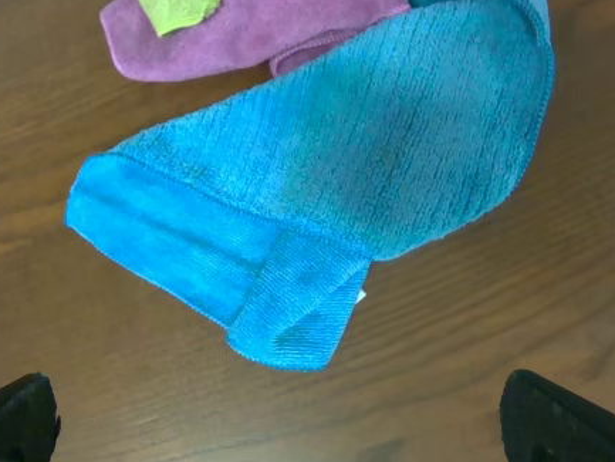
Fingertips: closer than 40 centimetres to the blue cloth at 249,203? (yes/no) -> yes
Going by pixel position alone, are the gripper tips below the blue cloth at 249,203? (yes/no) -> yes
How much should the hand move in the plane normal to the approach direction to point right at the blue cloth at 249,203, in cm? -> left by 1.4 centimetres, down by 2.3 centimetres
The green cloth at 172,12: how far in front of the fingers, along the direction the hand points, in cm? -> 22.9 centimetres
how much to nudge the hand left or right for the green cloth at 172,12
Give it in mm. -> left by 60 millimetres
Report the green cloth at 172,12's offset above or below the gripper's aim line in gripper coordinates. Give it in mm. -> up by 81 millimetres
